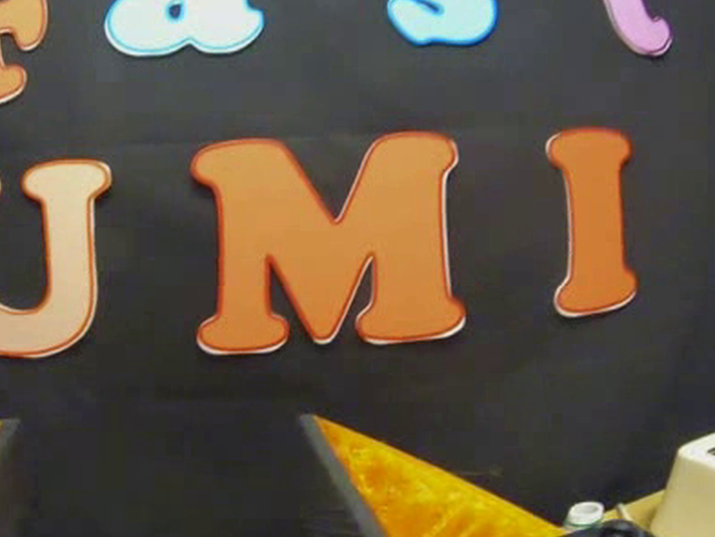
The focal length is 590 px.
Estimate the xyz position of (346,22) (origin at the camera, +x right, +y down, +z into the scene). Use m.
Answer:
(0.003, -0.391, 0.768)

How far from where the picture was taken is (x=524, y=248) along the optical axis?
78.3cm

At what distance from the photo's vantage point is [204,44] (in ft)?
2.452

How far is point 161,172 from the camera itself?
0.739m

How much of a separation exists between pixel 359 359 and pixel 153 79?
0.525 meters

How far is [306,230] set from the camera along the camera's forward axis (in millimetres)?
746

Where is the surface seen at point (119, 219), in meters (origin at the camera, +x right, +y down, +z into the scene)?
(-0.320, -0.073, 0.734)

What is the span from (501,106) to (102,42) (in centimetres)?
59.7

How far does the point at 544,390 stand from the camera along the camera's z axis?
0.776 metres

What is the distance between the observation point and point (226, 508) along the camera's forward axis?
0.763 metres

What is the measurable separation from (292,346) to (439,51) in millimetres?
504

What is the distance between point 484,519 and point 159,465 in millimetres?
751

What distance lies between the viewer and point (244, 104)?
2.459 feet

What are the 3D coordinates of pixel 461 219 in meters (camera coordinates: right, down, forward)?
(0.142, -0.070, 0.778)

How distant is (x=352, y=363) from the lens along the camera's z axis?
2.520 ft

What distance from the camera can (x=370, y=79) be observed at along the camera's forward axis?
0.766 metres

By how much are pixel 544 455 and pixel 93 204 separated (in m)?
0.756

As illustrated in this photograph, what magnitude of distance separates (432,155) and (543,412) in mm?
428
